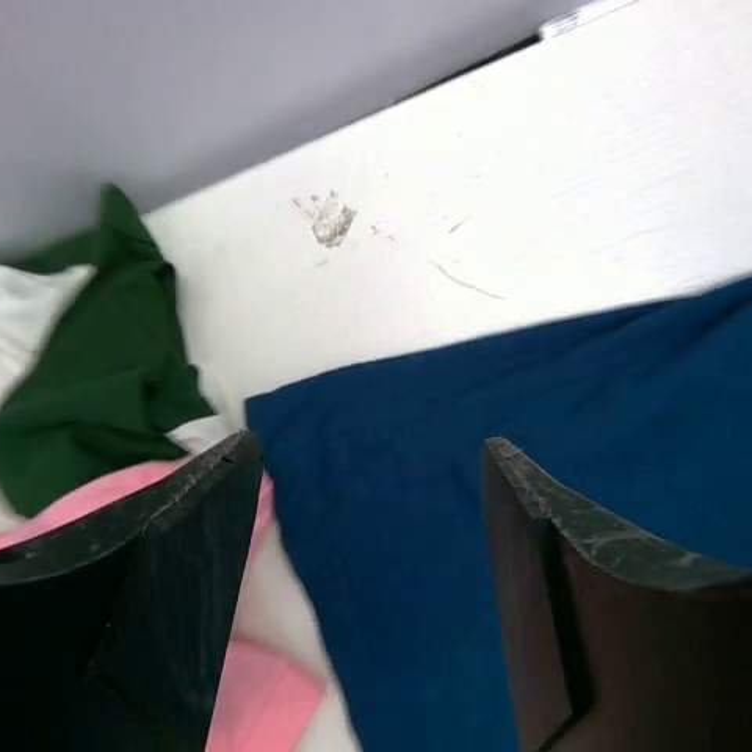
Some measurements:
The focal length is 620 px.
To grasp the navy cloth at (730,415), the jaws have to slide right.
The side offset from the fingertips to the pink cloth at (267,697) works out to 5 cm to the left.
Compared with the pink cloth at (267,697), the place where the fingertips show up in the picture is higher.
